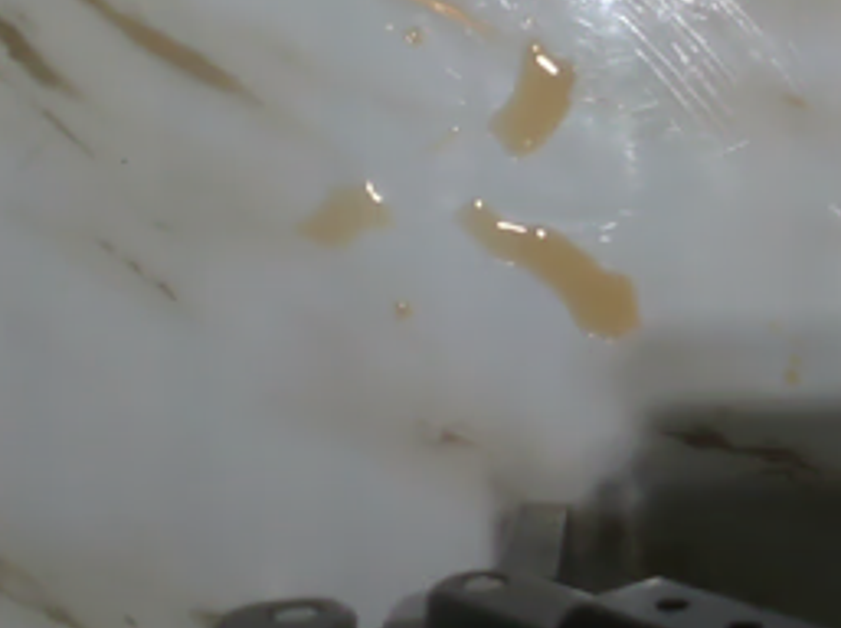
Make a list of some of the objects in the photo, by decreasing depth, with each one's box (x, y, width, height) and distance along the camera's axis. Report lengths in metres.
1. brown liquid spill: [298, 183, 91, 66]; 0.428 m
2. brown liquid spill: [458, 200, 183, 137]; 0.428 m
3. brown liquid spill: [491, 43, 85, 114]; 0.427 m

